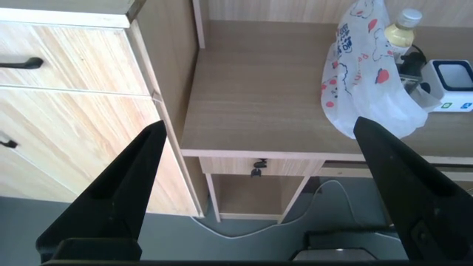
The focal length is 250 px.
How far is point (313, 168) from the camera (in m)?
0.59
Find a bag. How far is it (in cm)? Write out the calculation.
Location: (363, 74)
Endpoints: (320, 92), (395, 63)
Size in pixels = √((395 − 320)² + (92 − 63)²) = 80 px
True size ≈ 15.2 cm
Distance from the camera = focal length × true size / size in pixels = 250 × 15.2 / 80 = 47.5 cm
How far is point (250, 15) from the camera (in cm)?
73.7
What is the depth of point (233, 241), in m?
1.06
